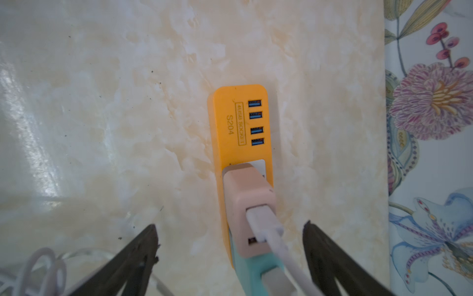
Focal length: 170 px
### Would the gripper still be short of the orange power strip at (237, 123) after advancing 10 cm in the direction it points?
no

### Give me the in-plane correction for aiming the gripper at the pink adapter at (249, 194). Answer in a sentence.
Move 1.1 cm to the right and 1.7 cm up.

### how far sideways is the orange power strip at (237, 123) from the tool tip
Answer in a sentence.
I'd say 0.4 cm to the right.

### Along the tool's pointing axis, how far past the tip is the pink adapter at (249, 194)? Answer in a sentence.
That'd be 1.4 cm.

